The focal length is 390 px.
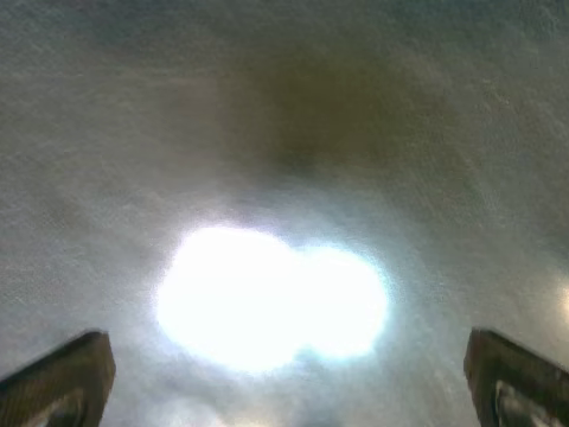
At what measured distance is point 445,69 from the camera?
234mm

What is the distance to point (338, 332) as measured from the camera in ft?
0.840

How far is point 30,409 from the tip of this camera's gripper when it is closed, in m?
0.056

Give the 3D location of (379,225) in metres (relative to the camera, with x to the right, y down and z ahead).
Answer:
(0.061, 0.008, 0.247)

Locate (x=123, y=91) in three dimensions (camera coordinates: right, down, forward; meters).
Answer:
(-0.100, -0.075, 0.242)

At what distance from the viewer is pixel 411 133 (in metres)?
0.239

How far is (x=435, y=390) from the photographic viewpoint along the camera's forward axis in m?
0.259

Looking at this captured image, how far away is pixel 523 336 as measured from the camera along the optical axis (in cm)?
25.3

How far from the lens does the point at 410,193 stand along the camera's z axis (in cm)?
24.3

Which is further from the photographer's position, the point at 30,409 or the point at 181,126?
the point at 181,126

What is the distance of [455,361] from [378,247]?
0.094 m

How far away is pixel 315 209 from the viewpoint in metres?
0.247

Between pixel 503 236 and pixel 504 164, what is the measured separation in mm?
46

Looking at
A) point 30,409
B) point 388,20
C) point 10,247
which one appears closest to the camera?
point 30,409

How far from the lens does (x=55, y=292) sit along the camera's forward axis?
0.850 ft

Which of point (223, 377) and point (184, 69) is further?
point (223, 377)

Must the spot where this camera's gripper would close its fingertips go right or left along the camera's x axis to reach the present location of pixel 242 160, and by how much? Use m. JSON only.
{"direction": "left", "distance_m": 0.028}

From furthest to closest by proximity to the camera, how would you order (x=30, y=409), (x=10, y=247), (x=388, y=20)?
(x=10, y=247)
(x=388, y=20)
(x=30, y=409)

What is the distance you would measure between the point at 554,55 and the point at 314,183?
0.534 feet

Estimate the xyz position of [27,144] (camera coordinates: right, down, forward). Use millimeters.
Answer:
(-164, -44, 248)

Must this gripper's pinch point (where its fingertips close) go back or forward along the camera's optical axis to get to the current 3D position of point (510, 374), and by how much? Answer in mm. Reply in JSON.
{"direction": "back", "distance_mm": 21}

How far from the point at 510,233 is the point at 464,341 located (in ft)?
0.253

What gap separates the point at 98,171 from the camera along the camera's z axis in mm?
249

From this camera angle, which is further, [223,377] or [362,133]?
[223,377]

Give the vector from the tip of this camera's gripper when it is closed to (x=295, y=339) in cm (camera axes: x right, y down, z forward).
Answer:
(0.6, 5.3, 15.8)

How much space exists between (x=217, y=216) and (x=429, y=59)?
0.532ft

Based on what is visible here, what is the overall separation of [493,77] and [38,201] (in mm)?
297
